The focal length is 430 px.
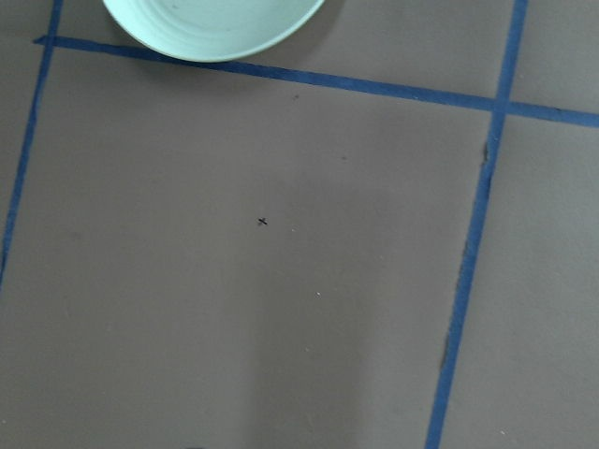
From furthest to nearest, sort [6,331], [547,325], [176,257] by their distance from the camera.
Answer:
[6,331]
[176,257]
[547,325]

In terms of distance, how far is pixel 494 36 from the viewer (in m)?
0.339

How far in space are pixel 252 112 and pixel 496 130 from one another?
0.197 metres

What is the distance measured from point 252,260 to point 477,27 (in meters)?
0.260

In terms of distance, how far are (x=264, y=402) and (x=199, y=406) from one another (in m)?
0.057

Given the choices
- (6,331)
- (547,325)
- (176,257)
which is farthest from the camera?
(6,331)

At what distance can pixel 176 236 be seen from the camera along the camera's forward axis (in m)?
0.376

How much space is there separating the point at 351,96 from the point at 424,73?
0.060 m

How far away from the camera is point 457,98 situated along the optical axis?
1.120ft

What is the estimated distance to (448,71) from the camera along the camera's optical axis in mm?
343

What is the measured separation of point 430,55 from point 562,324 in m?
0.230

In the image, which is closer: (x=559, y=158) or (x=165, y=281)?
(x=559, y=158)

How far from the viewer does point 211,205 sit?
372 millimetres

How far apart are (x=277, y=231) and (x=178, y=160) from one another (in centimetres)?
10.9

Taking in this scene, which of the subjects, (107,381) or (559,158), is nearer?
(559,158)

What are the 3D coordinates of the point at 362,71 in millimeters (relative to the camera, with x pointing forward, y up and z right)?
(355, 124, 51)

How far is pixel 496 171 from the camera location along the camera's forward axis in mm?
334

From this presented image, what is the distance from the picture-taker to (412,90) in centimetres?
34.7

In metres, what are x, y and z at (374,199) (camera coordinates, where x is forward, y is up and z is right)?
(0.349, 0.019, 0.060)

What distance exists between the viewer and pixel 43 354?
1.290 ft

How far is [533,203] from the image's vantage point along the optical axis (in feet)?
1.077

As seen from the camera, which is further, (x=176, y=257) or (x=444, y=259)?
(x=176, y=257)

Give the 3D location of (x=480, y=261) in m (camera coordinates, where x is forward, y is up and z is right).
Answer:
(0.333, -0.030, 0.138)
